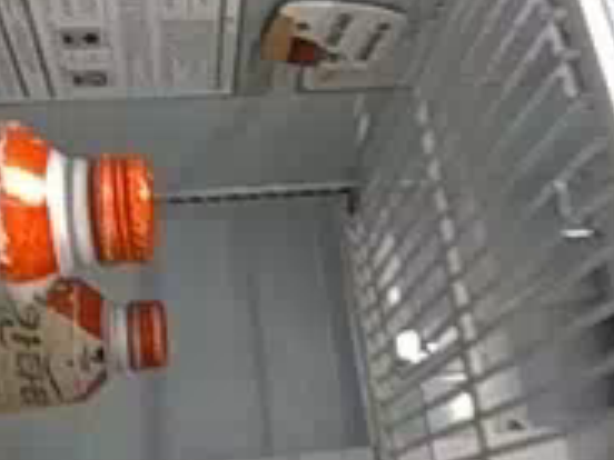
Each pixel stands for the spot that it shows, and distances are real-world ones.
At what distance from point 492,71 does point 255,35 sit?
0.124 m

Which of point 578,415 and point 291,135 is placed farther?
point 578,415

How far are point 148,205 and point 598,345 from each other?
1.440 ft

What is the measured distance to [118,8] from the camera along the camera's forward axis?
34.4 centimetres

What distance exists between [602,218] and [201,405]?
334 mm

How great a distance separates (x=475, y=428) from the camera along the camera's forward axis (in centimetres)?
34.4

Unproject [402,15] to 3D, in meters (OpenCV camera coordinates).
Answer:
(0.046, -0.107, 0.372)

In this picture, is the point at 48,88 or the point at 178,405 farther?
the point at 178,405

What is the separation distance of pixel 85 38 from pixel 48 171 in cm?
15.6

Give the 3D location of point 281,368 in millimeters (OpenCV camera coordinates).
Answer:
(-19, 102, 530)

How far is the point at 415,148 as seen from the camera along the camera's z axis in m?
0.415

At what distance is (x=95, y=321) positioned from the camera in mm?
352

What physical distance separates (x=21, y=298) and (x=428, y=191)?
0.773 ft

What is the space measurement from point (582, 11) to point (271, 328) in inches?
14.01

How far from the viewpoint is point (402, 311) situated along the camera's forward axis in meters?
0.480

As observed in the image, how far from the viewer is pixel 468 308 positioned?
34.6cm

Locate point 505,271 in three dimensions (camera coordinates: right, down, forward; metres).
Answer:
(0.083, 0.018, 0.311)

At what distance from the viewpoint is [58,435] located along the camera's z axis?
482 millimetres

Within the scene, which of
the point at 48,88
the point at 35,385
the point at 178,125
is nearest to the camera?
the point at 35,385

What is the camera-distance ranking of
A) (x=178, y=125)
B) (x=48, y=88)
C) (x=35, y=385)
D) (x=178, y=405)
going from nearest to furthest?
(x=35, y=385) < (x=48, y=88) < (x=178, y=125) < (x=178, y=405)

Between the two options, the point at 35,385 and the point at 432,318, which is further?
the point at 432,318

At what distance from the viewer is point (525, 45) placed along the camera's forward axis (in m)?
0.296

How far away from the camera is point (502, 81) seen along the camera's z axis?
319mm
